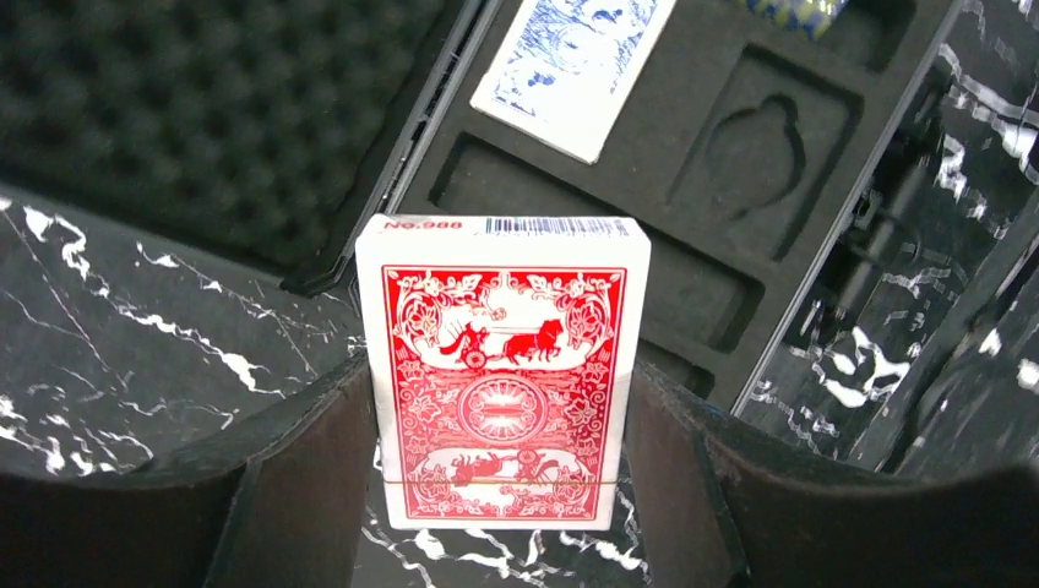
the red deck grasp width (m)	0.06
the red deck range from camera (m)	0.13
